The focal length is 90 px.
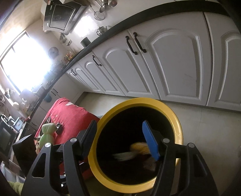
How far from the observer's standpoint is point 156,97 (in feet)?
2.418

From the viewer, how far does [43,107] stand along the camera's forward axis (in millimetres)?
1302

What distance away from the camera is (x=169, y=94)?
615 millimetres

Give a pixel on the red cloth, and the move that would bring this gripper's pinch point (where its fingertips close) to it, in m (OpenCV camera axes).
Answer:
[71, 111], offset (-0.218, 0.020, 0.239)

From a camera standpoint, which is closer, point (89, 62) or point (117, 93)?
point (89, 62)

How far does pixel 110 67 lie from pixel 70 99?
1.348 meters

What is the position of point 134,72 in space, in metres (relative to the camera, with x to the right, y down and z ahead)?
(0.106, -0.190, 0.643)

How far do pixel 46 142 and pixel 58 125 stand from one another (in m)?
0.105

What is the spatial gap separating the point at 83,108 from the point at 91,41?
1.420 meters

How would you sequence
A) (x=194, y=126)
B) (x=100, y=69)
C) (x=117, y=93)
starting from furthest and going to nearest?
1. (x=117, y=93)
2. (x=100, y=69)
3. (x=194, y=126)

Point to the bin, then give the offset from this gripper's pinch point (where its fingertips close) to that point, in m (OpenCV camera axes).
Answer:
(179, 129), offset (0.124, 0.028, 0.028)

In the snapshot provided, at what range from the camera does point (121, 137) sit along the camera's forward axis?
0.351 meters

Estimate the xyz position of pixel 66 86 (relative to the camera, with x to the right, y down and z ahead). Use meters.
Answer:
(-1.053, -0.246, 1.601)

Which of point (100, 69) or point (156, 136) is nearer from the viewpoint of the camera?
point (156, 136)

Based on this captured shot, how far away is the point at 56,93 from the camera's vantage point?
147.4cm

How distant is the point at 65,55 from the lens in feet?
6.079

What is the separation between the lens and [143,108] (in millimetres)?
282

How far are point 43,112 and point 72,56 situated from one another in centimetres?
131.8

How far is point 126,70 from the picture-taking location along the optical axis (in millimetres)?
671
